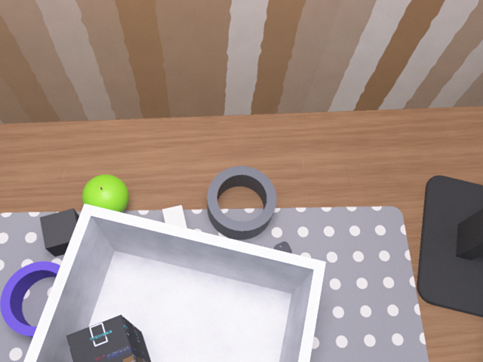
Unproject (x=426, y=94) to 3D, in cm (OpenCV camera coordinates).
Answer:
(43.6, -20.4, 115.1)

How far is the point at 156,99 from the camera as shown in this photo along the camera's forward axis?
1.075 m

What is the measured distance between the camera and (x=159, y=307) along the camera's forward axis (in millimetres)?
713

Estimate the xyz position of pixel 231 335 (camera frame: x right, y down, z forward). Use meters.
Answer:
(-0.015, 0.224, 0.704)

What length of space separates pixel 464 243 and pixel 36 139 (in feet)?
2.315

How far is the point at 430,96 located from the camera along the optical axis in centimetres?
115.9

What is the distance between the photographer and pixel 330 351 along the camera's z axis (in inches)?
27.87

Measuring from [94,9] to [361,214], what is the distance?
1.827ft

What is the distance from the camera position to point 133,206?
2.546 ft

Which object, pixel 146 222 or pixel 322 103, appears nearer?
pixel 146 222

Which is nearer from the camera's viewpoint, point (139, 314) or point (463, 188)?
point (139, 314)

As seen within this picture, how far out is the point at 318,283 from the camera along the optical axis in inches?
22.58

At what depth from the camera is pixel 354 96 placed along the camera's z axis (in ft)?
3.710

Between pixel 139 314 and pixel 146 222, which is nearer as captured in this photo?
pixel 146 222

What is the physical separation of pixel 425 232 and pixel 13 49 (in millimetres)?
786

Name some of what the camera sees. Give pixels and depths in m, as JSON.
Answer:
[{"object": "cube", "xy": [59, 231], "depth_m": 0.701}]

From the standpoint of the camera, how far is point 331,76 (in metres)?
1.049

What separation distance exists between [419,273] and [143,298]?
0.423 meters
